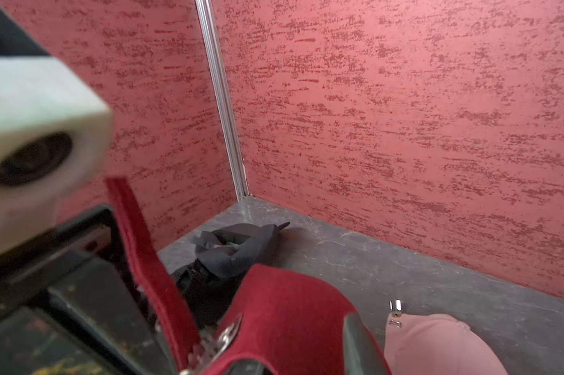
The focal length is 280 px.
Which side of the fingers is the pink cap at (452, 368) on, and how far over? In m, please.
0.198 m right
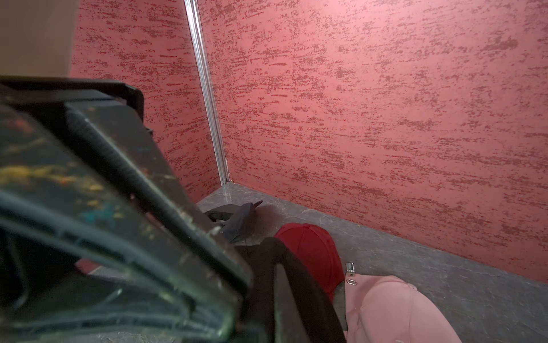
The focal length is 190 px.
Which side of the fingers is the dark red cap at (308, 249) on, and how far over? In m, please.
0.084 m right
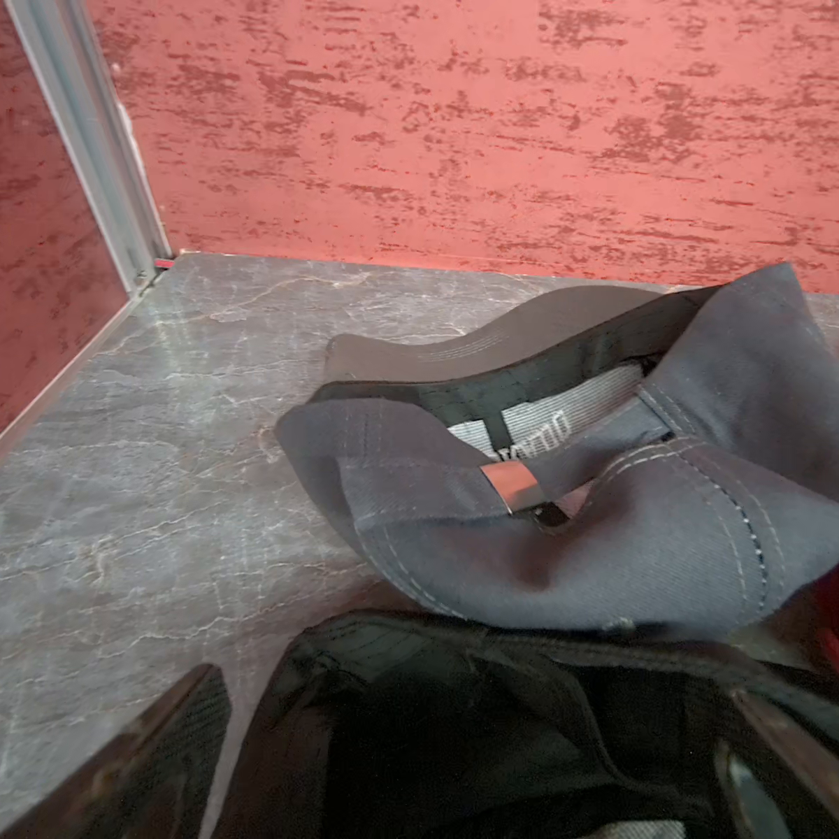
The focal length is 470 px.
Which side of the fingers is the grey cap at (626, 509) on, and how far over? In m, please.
0.042 m right
